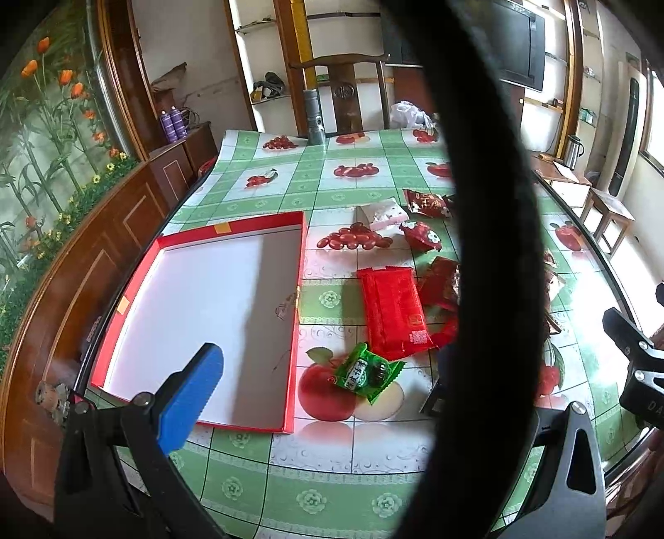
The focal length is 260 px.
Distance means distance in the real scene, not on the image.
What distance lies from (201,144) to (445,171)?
4.922ft

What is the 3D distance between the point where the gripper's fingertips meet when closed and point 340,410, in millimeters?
99

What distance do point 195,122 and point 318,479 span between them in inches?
76.48

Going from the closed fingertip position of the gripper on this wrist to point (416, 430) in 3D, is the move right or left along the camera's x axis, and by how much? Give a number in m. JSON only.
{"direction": "right", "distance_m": 0.070}

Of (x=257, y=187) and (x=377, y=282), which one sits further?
(x=257, y=187)

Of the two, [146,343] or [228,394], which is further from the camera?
[146,343]

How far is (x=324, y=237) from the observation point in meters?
0.33

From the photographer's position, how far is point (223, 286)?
0.953 ft

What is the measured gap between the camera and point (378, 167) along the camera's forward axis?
1.532 feet

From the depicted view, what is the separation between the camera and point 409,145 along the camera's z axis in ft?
1.77

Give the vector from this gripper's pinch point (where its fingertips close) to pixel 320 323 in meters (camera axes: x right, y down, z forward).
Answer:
(-0.009, 0.015, 0.119)

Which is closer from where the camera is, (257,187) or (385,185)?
(385,185)

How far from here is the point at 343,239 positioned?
327mm

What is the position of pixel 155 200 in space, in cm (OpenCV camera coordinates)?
(-96.3, -40.6, 113.5)

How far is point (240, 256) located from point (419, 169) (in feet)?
1.20

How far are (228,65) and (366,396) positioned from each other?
178.9cm

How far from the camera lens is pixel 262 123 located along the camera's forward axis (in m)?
1.35

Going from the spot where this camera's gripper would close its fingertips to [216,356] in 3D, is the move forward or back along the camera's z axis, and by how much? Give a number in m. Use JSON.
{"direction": "back", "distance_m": 0.036}

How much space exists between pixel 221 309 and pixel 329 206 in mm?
222

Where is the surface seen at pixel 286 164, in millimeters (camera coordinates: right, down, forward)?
(-96, -244, 529)

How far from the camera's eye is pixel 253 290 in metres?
0.28

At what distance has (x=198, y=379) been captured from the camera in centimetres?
7.8

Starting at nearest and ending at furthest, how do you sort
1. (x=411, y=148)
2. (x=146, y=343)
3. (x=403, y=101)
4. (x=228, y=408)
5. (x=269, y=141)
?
(x=228, y=408) < (x=146, y=343) < (x=411, y=148) < (x=269, y=141) < (x=403, y=101)

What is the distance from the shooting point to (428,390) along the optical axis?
190 mm

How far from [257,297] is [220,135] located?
66.52 inches

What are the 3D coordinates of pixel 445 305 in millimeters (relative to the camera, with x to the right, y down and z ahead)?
(114, 31, 232)

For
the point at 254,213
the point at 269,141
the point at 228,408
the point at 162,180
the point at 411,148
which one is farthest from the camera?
the point at 162,180
